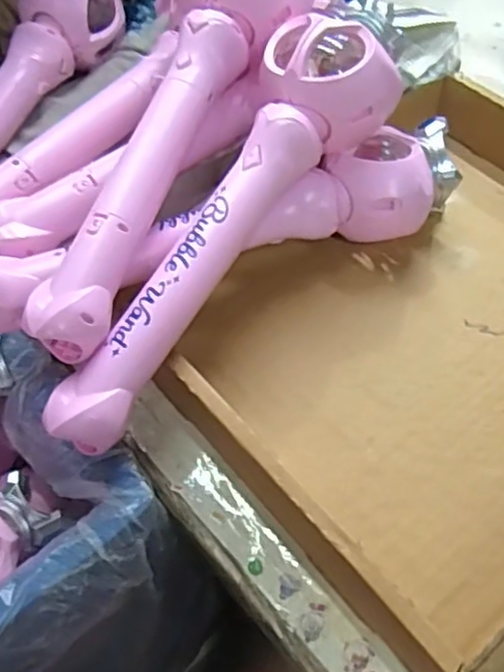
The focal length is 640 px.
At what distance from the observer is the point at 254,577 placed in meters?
0.40

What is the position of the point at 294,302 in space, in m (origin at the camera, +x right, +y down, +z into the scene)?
(0.034, -0.026, 0.510)

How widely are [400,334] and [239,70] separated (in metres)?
0.23

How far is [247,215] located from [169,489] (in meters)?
0.19

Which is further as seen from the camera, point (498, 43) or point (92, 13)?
point (498, 43)

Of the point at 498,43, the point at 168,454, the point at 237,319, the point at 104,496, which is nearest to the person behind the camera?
the point at 104,496

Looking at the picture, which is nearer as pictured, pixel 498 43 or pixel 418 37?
pixel 418 37

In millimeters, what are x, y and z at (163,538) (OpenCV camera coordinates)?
(-59, 138, 433)

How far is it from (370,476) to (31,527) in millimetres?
229

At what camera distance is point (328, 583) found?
0.39m

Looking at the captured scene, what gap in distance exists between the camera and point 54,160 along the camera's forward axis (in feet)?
1.69

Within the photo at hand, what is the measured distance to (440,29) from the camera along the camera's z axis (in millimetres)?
574

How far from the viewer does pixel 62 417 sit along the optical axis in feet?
1.25

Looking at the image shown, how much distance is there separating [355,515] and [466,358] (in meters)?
0.15

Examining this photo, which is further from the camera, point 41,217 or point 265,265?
point 265,265

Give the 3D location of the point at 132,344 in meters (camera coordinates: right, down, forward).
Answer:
(-0.073, 0.006, 0.399)

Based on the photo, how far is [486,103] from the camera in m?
0.56

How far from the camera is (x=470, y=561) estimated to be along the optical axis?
0.38 m

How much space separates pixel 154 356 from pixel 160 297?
3.7 centimetres

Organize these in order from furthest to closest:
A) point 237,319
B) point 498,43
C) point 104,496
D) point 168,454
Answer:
point 498,43
point 237,319
point 168,454
point 104,496

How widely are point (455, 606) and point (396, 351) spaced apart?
0.19 metres

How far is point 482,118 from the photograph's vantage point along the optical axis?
564mm

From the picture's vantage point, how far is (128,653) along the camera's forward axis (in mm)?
444
